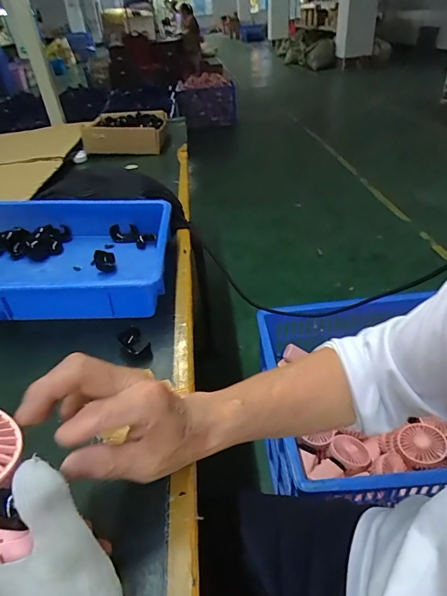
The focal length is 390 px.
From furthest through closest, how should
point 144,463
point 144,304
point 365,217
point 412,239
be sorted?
point 365,217 > point 412,239 > point 144,304 > point 144,463

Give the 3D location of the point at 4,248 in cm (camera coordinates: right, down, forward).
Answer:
(-32.1, -7.3, 57.1)

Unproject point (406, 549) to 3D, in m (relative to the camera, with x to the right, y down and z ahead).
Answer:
(0.164, 0.227, 0.348)

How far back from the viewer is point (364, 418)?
1.241 ft

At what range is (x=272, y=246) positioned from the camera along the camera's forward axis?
6.828ft

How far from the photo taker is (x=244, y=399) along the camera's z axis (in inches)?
13.24

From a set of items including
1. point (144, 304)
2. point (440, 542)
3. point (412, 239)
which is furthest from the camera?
point (412, 239)

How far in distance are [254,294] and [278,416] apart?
49.71 inches

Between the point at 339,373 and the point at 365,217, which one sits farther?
the point at 365,217

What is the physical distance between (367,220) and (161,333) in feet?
6.428

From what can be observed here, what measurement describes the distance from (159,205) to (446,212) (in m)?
2.020

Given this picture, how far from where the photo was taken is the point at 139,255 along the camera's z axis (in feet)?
2.005

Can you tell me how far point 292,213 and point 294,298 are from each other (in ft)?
2.704

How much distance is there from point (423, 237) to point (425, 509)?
71.22 inches

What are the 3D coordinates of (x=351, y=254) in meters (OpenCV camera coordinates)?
(0.625, -0.210, 1.920)

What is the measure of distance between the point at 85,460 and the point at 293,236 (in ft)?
6.721

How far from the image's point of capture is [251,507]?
53.9 centimetres

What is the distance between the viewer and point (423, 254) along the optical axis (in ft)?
6.023

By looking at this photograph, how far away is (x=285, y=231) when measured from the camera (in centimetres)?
217.8

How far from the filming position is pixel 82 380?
0.250 meters

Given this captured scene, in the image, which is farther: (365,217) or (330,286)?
(365,217)

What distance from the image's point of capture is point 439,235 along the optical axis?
6.785ft
